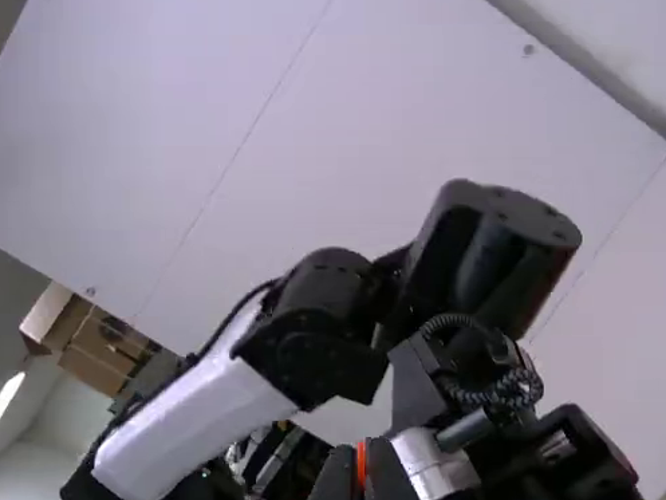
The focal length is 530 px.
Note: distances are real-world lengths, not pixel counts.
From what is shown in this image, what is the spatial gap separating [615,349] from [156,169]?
0.747 m

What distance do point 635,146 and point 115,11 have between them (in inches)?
33.83

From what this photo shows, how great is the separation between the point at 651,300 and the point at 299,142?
57.3 cm

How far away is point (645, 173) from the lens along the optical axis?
2.846ft

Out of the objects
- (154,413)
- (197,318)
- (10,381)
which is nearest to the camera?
(154,413)

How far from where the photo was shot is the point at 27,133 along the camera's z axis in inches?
33.84

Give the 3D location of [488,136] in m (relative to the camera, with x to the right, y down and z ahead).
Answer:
(0.255, -0.187, 0.860)

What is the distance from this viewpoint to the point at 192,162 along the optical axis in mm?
865

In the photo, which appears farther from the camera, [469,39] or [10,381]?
[10,381]

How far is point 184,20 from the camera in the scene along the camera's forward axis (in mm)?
831

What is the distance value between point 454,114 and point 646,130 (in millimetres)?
327

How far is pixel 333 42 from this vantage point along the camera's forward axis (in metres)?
0.838

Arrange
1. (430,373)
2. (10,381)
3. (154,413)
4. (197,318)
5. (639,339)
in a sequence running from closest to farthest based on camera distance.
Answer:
(430,373), (154,413), (639,339), (197,318), (10,381)

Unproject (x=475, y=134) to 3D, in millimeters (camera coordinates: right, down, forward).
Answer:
(233, -188, 859)

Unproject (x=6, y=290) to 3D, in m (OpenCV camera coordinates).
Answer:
(-2.059, 0.256, 3.384)

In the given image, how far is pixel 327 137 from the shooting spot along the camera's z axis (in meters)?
0.859

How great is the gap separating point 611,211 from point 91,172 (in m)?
0.866

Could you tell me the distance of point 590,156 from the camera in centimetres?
86.5

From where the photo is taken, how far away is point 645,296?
71.3cm

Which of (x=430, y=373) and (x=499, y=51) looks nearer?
(x=430, y=373)

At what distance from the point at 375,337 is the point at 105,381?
2.791 meters

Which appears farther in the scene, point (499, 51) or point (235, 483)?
point (499, 51)

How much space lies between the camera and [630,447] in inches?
22.93
